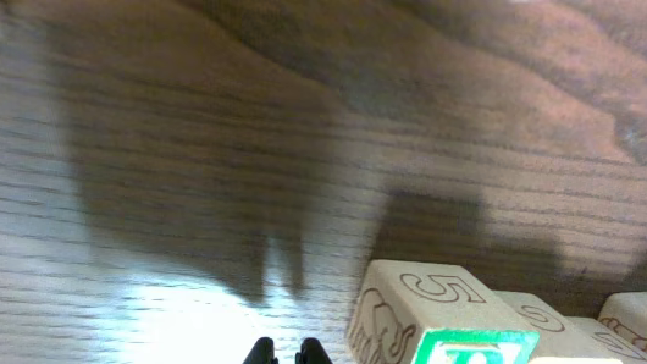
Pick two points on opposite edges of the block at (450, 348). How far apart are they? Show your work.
Physical span ≈ 4.3 cm
Endpoints: (349, 341), (529, 354)
Apparent span = √((529 - 349)² + (354 - 341)²) = 180 px
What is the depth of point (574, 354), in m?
0.095
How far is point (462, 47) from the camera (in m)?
0.090
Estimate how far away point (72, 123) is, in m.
0.080
